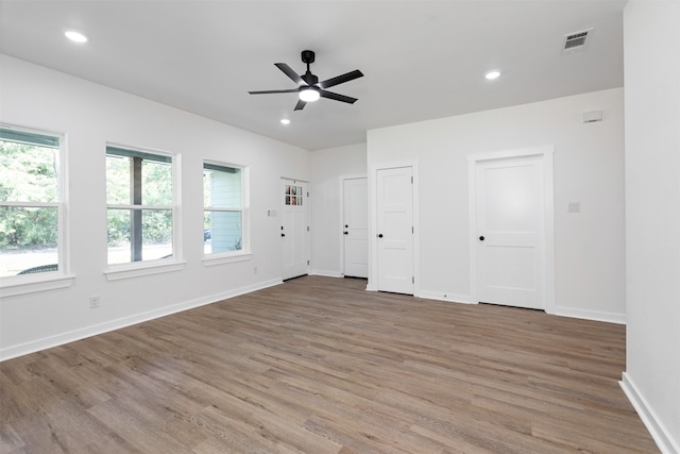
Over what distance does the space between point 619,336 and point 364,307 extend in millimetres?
2791

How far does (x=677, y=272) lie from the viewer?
4.93 ft

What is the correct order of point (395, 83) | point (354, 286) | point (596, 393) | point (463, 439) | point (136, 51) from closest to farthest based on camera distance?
point (463, 439)
point (596, 393)
point (136, 51)
point (395, 83)
point (354, 286)

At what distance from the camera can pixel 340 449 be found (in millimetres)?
1624

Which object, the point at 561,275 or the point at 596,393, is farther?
the point at 561,275

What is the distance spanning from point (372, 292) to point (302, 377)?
9.11 feet

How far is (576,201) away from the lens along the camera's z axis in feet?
12.3

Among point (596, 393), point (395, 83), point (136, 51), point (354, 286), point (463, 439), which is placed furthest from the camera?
point (354, 286)

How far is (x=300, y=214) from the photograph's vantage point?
21.5ft

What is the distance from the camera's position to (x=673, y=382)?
1.54 meters

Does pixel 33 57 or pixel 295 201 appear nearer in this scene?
pixel 33 57

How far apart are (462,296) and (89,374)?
4340mm

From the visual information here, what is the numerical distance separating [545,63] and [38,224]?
535cm

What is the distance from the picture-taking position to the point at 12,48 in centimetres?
263

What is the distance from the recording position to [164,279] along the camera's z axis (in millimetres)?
3957

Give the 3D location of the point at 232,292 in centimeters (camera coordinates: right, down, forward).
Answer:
(-177, 108, 486)

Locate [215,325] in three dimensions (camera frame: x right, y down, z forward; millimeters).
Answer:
(-1490, 1179, 3529)

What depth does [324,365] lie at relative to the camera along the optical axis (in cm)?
255

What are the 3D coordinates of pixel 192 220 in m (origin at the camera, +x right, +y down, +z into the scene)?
(-2.15, -0.09, 4.33)

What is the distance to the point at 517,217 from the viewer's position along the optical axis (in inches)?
162

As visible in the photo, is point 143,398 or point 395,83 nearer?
point 143,398

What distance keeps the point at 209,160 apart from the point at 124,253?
1.77 meters

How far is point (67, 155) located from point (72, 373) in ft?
7.13
